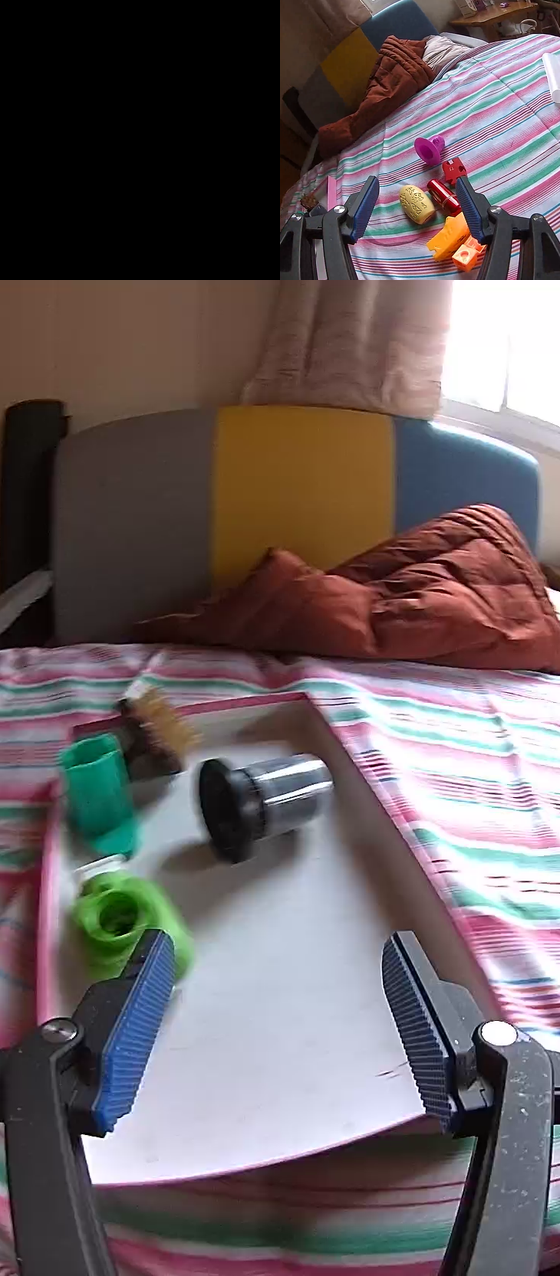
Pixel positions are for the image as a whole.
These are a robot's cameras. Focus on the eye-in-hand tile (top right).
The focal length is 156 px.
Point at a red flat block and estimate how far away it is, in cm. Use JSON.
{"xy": [454, 169], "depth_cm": 22.8}
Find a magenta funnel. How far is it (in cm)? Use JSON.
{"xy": [428, 148], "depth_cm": 26.1}
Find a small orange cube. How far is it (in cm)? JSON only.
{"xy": [465, 260], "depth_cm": 11.4}
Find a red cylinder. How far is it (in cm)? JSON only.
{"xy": [444, 197], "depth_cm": 19.8}
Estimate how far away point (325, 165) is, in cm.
52.5
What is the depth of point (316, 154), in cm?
96.0
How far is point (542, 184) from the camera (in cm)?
14.6
